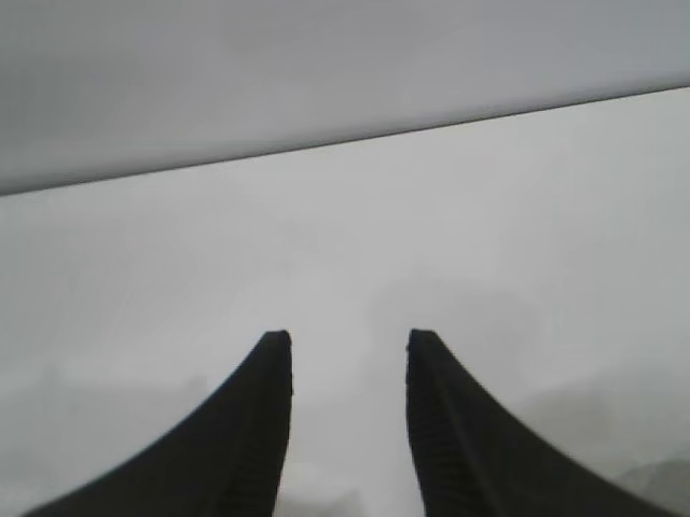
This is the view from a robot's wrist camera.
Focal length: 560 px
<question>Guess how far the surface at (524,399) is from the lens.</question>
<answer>31.3 cm, roughly.</answer>
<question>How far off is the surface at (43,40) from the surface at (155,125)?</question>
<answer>Roughly 7.3 cm in a straight line.</answer>
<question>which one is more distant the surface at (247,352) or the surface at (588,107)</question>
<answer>the surface at (588,107)</answer>
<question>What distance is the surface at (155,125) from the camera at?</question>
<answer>It's 29.3 cm away.</answer>
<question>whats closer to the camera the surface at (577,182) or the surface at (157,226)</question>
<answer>The surface at (157,226) sits closer.</answer>
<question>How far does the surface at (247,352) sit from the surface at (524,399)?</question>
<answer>approx 15.6 cm</answer>
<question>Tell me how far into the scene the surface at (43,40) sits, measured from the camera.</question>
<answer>Depth: 22.6 cm.</answer>
